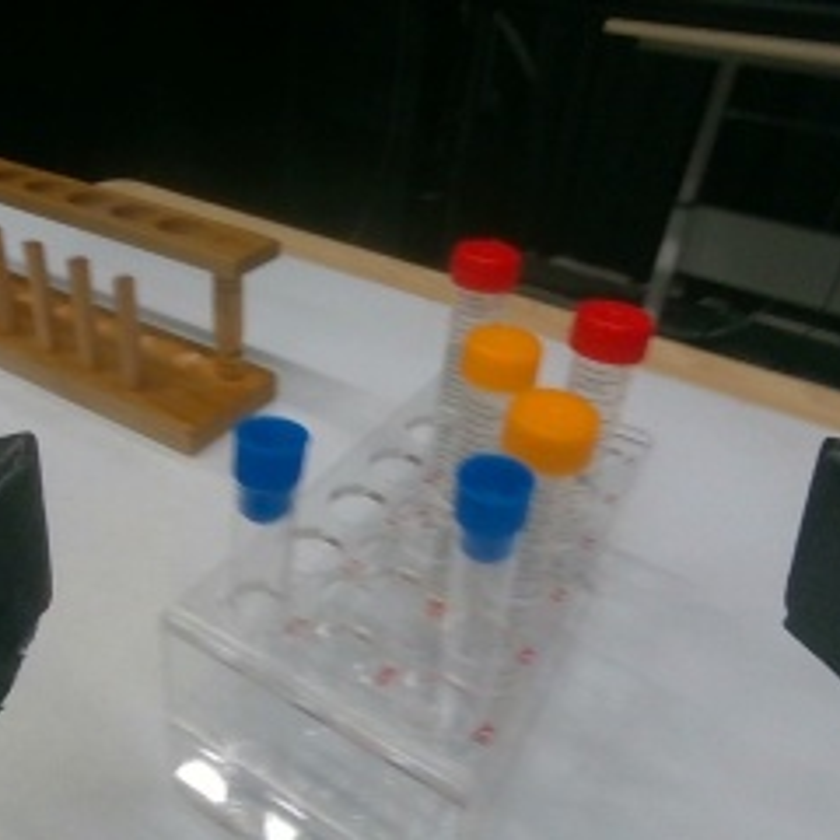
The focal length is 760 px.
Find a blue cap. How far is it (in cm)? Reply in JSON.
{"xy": [495, 481], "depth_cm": 15.4}
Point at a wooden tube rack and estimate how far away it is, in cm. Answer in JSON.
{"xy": [162, 383], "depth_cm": 37.2}
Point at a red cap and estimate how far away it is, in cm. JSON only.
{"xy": [614, 323], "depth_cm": 19.7}
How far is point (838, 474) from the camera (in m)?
0.081
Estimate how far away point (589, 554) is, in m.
0.207
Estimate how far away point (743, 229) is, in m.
1.573
